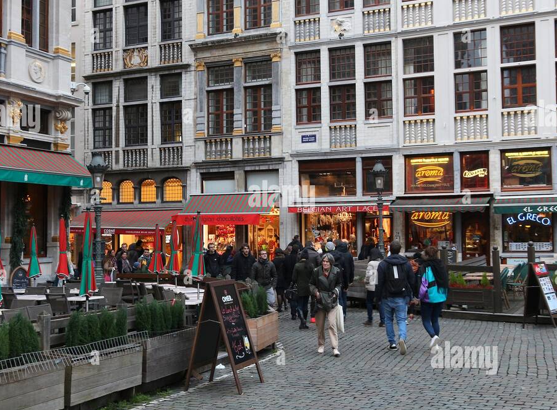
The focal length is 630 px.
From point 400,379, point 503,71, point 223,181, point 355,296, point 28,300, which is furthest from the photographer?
point 223,181

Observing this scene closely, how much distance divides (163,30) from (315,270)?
79.9 feet

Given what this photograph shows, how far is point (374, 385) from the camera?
29.0 feet

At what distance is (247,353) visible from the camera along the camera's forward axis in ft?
30.0

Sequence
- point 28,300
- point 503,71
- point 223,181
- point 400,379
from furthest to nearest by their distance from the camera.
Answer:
point 223,181 > point 503,71 > point 28,300 > point 400,379

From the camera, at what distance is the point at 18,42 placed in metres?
19.6

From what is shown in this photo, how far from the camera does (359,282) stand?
18.4 m

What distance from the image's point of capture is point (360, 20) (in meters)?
28.5

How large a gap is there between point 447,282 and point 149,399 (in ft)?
19.0

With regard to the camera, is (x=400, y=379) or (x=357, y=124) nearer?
(x=400, y=379)

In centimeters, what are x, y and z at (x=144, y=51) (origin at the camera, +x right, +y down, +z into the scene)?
(-687, -784, 3269)

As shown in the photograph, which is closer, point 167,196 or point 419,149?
point 419,149

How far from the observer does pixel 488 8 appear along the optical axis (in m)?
26.1

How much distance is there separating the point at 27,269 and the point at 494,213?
57.7 feet

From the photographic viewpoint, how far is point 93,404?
7.57 m

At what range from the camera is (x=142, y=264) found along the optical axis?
24822mm

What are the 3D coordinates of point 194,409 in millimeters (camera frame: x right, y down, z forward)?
(-1041, 2532, 7768)

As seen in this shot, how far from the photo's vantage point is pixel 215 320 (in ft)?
28.8

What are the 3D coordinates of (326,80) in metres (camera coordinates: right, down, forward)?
(2.19, -5.68, 29.04)

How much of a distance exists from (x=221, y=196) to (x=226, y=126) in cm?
353

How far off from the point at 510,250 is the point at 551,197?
8.45 ft

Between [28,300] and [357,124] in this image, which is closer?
[28,300]

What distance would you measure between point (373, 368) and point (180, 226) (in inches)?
862
